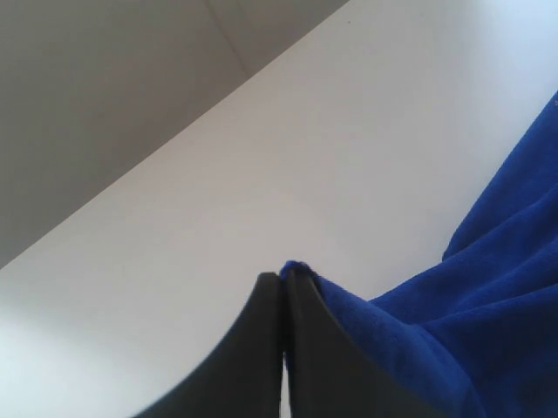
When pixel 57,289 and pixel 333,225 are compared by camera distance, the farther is pixel 57,289.
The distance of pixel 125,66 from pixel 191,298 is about 405 millimetres.
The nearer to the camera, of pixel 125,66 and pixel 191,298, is pixel 191,298.
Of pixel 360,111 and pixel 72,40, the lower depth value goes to pixel 360,111.
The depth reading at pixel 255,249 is 433 millimetres.
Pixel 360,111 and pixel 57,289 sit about 422 millimetres from each other.
